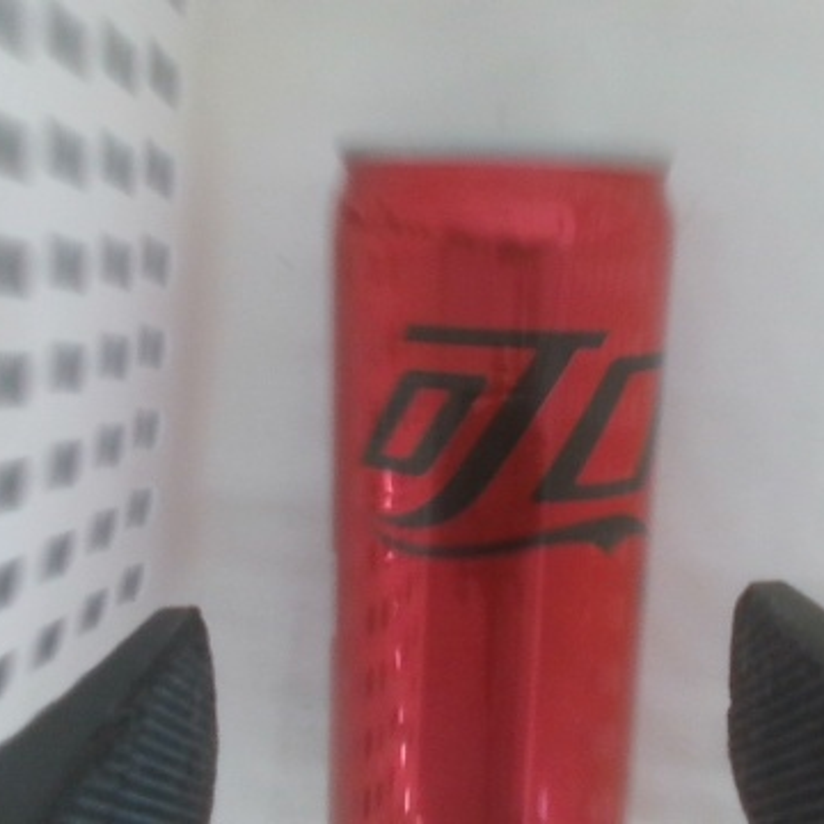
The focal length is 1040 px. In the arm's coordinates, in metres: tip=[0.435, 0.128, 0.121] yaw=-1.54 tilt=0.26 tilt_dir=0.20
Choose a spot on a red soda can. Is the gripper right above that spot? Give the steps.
Red soda can: at (500, 479)
Spot straight below the gripper: (484, 574)
Gap right in the image: about 0.002 m
Gap up in the image: about 0.016 m
Image right, in the arm's axes = (cos(yaw), sin(yaw)) = (cos(-1.54), sin(-1.54)) = (0.031, -1.000)
Image up, in the arm's axes = (-sin(yaw), cos(yaw)) = (1.000, 0.031)
Move = gap right * image right + gap up * image up = 0.002 * (0.031, -1.000) + 0.016 * (1.000, 0.031) = (0.016, -0.002) m
New position = tip + move = (0.435, 0.128) + (0.016, -0.002) = (0.451, 0.126) m
Length of the move = sqrt(0.016^2 + (-0.002)^2) = 0.016 m
Lined up (within 0.02 m)? 0.016 < 0.02, so yes
